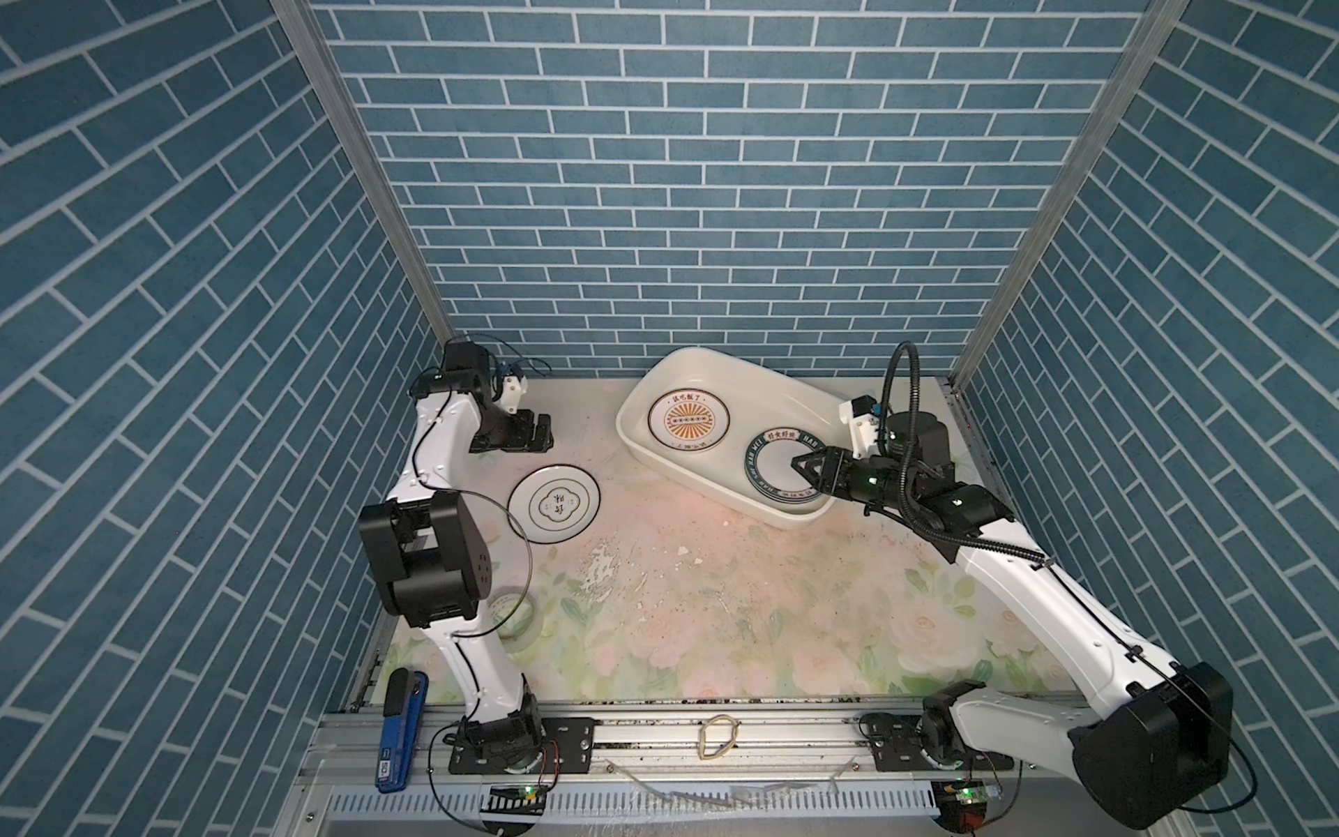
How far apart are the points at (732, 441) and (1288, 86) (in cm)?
89.7
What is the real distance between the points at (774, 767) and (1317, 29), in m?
1.100
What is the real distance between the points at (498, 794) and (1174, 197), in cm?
127.1
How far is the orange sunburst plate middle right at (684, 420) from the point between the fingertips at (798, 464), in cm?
40.4
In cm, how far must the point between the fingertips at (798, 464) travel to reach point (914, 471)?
21.9
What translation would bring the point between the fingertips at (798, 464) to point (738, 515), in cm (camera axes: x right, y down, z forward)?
-7.5, 11.6, 21.4
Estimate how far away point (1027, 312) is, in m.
1.029
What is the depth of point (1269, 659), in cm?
60.0
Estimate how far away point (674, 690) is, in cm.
80.7
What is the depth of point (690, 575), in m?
0.926
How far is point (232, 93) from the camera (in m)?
0.626
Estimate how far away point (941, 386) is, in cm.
125.8
